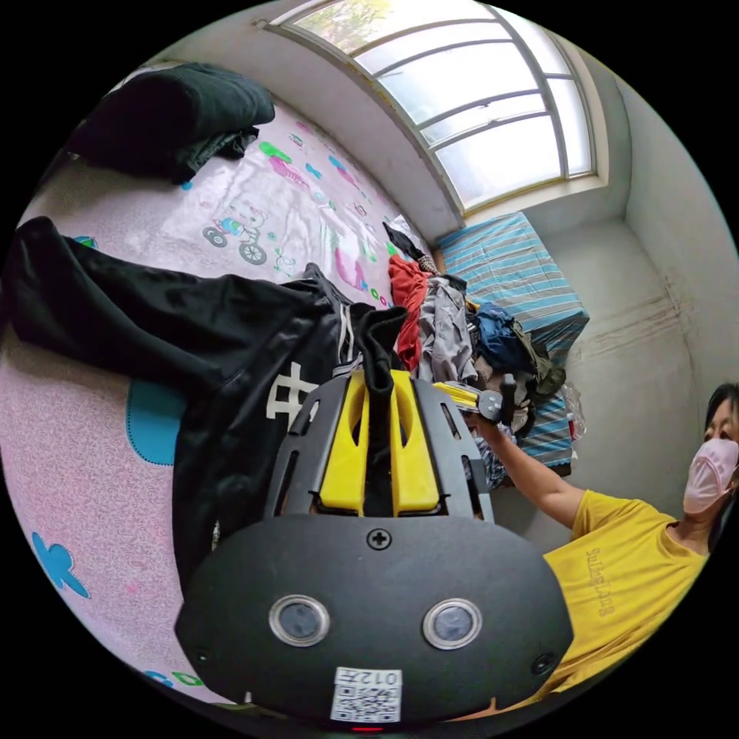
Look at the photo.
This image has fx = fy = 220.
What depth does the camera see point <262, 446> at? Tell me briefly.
From the viewpoint of this photo, point <262, 446> is 10.4 inches away.
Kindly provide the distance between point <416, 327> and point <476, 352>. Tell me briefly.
Measured in 3D, the distance from point <416, 327> to point <476, 352> is 16.8 inches.
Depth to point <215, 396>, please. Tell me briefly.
Point <215, 396> has a depth from the camera of 8.4 inches.
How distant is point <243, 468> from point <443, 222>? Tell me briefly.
The distance separating point <443, 222> and point <243, 468> is roughly 91.3 inches.
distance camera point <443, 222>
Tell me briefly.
Point <443, 222> is at a depth of 67.4 inches.
